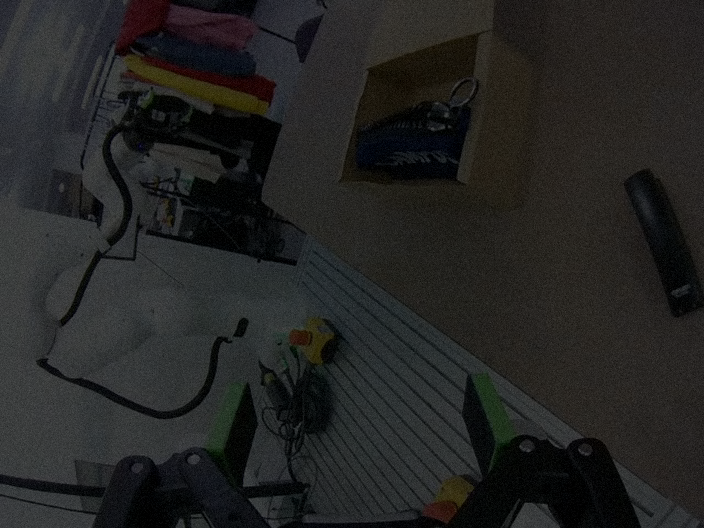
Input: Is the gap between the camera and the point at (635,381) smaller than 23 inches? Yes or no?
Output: Yes
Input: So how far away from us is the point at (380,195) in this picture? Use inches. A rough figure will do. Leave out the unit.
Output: 23
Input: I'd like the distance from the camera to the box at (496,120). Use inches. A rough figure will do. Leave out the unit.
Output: 15
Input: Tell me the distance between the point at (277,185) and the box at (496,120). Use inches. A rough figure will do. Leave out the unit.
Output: 26
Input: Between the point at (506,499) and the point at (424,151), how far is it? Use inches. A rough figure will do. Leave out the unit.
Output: 16
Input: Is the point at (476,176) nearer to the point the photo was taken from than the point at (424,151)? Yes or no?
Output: Yes
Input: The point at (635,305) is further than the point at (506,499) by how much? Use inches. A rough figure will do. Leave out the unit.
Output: 8
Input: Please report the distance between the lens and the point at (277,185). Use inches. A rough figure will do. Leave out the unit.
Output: 37
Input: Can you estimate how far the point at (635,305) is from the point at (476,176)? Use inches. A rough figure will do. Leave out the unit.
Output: 8
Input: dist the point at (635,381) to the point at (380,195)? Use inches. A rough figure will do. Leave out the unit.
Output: 16
